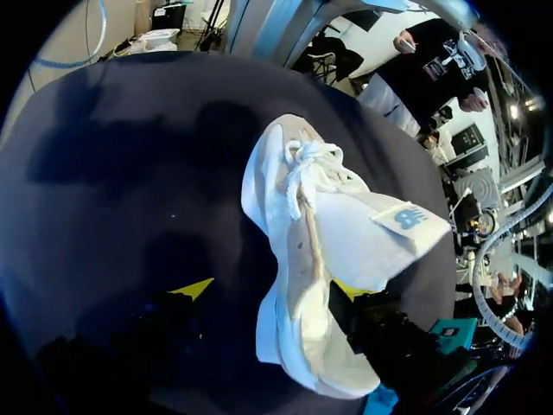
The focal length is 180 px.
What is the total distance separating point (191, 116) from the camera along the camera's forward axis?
0.670ft

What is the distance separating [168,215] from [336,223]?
0.160 metres

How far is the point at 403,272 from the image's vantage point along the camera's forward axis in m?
0.273

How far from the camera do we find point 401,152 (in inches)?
15.87

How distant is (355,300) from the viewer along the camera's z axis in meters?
0.069

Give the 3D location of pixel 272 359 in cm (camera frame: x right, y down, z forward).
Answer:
(-0.2, 15.4, 14.5)

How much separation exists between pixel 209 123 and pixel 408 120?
1025mm

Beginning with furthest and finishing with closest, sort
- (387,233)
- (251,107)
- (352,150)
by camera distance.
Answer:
(352,150) → (251,107) → (387,233)

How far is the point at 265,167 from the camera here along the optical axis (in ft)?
0.478

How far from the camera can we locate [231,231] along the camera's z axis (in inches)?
7.30

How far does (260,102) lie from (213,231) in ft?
0.699

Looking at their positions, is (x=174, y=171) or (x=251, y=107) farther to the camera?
(x=251, y=107)

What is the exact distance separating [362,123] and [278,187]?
0.357 m

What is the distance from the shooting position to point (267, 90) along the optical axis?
0.888ft

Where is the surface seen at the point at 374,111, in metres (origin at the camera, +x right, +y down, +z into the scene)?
(0.290, -0.290, 0.416)

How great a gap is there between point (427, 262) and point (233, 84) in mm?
566

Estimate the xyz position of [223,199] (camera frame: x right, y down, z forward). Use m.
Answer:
(-0.055, -0.013, 0.192)

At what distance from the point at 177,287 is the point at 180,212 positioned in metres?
0.076

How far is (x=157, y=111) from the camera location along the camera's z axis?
187 millimetres

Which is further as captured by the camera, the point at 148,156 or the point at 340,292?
the point at 148,156

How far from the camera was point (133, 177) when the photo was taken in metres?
0.158

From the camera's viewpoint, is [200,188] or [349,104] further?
[349,104]

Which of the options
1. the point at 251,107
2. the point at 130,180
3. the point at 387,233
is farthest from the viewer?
the point at 251,107
